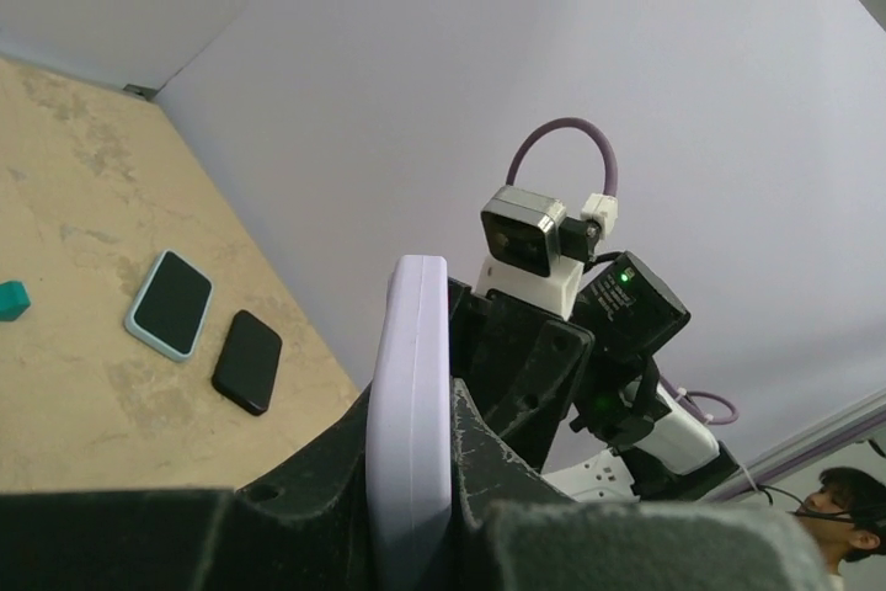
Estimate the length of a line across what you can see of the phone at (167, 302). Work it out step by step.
Real size ≈ 7.5 cm
Edges: (141, 289), (203, 321)
Size in pixels = √((203 - 141)² + (321 - 289)²) = 70 px
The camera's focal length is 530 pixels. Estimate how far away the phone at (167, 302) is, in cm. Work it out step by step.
Distance from the camera = focal length · real size / size in pixels = 530 · 7.5 / 70 = 56.8 cm
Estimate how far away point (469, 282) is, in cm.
82.1
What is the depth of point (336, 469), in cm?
8.4
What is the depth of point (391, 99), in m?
0.81
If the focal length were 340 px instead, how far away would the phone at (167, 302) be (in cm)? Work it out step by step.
Distance from the camera = focal length · real size / size in pixels = 340 · 7.5 / 70 = 36.4 cm
